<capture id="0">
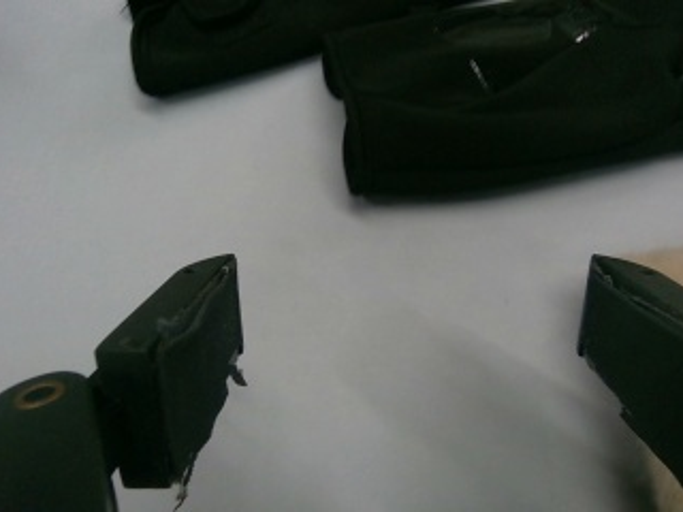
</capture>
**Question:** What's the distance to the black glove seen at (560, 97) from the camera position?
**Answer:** ~151 mm.

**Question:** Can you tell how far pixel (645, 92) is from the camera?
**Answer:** ~148 mm.

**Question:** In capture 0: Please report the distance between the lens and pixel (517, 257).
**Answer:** ~144 mm.

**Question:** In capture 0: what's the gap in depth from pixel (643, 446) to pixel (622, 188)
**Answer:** ~38 mm.

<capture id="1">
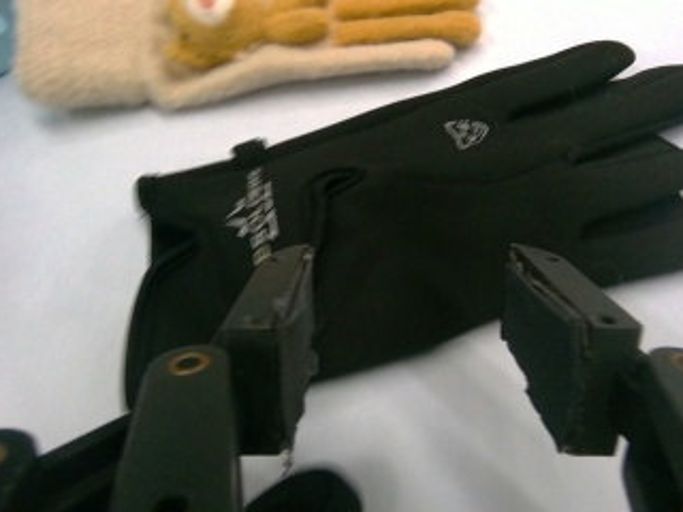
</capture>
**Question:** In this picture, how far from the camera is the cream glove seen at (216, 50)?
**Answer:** ~197 mm.

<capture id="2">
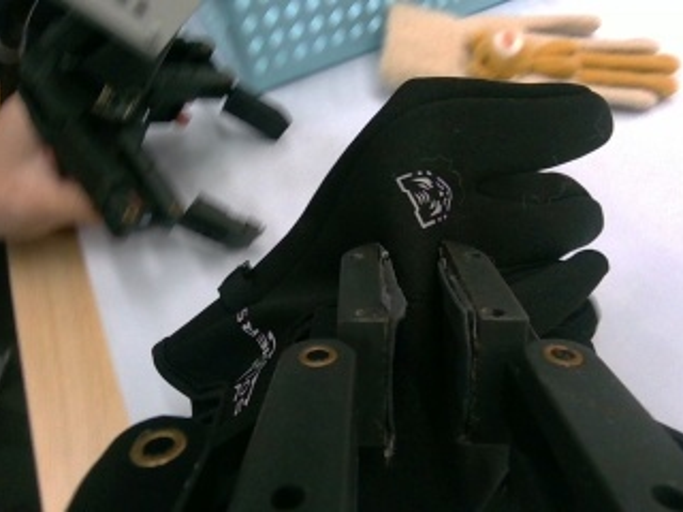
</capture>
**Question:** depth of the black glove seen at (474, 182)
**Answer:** ~120 mm.

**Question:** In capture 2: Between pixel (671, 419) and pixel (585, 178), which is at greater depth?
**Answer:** Pixel (585, 178).

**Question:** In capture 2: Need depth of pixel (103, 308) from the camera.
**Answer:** ~260 mm.

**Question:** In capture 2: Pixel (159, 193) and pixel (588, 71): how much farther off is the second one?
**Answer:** ~69 mm.

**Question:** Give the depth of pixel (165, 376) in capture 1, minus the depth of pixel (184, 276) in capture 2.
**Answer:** -199 mm.

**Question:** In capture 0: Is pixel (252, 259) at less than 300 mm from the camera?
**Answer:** Yep.

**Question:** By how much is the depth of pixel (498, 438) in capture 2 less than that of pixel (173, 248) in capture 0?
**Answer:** 85 mm.

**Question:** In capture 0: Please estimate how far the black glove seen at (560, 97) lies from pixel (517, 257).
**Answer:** ~57 mm.

